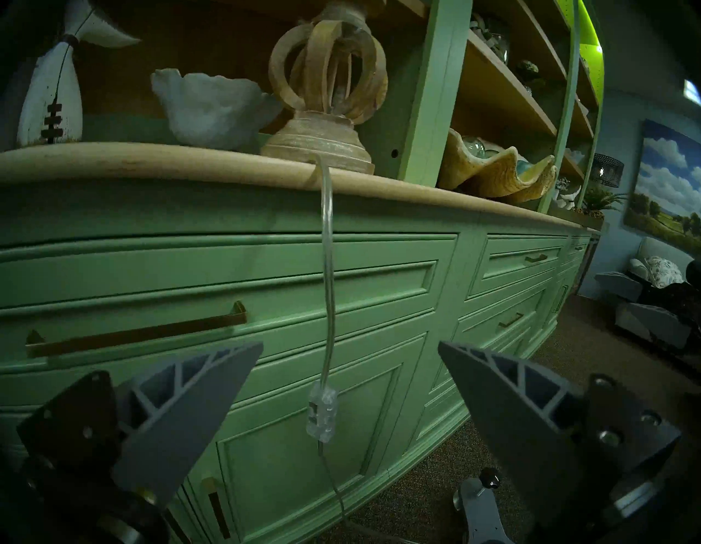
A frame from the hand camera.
From where this photo was taken, how far away is the switch @ (321, 418)? [m]

0.229m

Less than 0.5m from the camera: is that where the point at (559, 119) is?

No

What's the extra depth of the point at (576, 249) beyond the point at (554, 255)? [m]

0.337m

How far is the switch @ (321, 418) away from the point at (446, 434)? [m]

0.797m

Report the depth value at the point at (563, 350). [m]

1.507m

Quick one: depth of the point at (476, 405)? [m]

0.084m

Camera-wise, the point at (446, 434) or the point at (222, 112), which is closer?

The point at (222, 112)

